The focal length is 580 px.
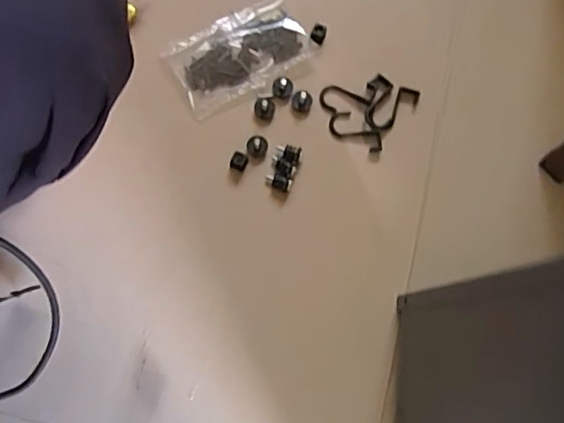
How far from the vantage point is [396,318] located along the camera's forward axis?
1.802ft

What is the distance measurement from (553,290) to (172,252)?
0.351m

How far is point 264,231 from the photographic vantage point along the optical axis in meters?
0.567

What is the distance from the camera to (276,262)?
0.560 m

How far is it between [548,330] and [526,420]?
0.081 m

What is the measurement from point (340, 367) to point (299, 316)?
6.0 centimetres

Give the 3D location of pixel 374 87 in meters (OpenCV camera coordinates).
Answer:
(0.095, -0.128, 0.599)

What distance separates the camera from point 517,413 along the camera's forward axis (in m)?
0.517

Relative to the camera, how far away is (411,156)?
587 millimetres

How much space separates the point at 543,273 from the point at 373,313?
0.519 feet

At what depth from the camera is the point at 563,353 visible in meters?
0.519

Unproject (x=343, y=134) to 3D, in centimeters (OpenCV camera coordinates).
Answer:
(6.2, -7.8, 58.9)

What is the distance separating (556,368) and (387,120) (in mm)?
277

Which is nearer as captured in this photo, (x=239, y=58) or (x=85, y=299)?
(x=85, y=299)

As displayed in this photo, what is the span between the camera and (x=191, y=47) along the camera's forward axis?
59.3cm

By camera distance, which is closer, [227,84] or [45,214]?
[45,214]

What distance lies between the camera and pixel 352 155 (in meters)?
0.586

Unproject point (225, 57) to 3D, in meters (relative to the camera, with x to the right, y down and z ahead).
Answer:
(-0.058, -0.157, 0.591)

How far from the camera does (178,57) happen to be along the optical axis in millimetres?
592

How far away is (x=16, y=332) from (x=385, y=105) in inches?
16.33
